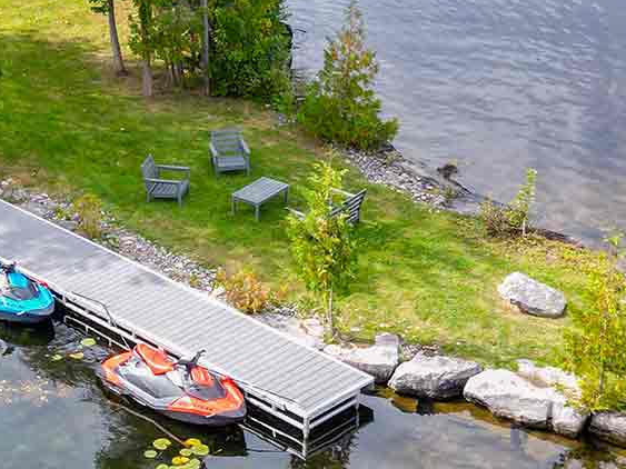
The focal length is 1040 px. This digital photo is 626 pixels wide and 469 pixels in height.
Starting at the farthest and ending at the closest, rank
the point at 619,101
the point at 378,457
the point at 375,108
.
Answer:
the point at 619,101 → the point at 375,108 → the point at 378,457

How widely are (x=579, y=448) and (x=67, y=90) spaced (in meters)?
24.8

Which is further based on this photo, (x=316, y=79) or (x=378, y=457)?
(x=316, y=79)

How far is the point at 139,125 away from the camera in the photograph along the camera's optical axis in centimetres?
3782

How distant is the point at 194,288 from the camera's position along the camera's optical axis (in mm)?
28550

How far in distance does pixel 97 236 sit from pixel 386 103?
18.6m

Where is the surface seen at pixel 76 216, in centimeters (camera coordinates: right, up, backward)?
(-730, 57, -3190)

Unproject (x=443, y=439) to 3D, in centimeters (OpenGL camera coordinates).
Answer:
(306, -482, -2442)

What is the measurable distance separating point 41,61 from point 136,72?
4.00 m

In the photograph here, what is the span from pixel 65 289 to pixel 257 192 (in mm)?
7088

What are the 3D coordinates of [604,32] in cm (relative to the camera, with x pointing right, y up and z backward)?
(1507, 1045, -5408)

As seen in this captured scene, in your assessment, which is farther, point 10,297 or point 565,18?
point 565,18

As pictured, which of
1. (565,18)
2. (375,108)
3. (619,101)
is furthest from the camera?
(565,18)

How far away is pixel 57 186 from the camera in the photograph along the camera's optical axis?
33.6 metres

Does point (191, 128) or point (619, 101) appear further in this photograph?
point (619, 101)

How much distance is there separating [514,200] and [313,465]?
1686 centimetres

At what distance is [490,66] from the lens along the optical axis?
1979 inches

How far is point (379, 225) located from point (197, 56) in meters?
13.0

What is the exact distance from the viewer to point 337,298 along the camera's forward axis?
92.8 feet

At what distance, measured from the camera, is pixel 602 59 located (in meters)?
50.6

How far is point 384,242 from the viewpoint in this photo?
103ft

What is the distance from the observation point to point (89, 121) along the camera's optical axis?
37.8 m

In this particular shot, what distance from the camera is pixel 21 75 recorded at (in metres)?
41.2
